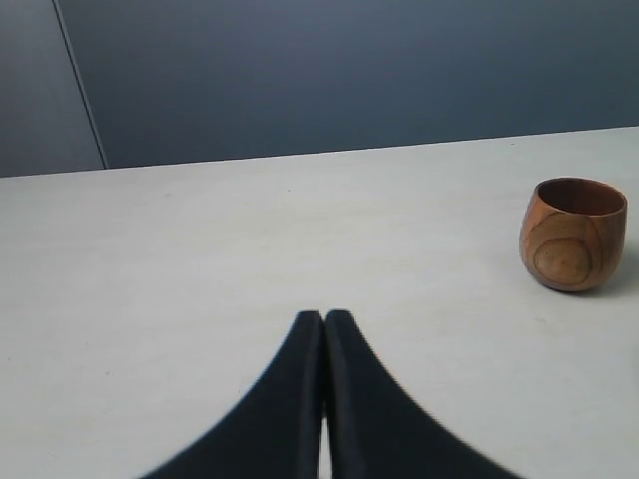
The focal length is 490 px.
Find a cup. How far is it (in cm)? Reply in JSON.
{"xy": [571, 235], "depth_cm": 36.9}
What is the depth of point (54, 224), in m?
0.553
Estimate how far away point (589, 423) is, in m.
0.302
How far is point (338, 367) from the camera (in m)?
0.089
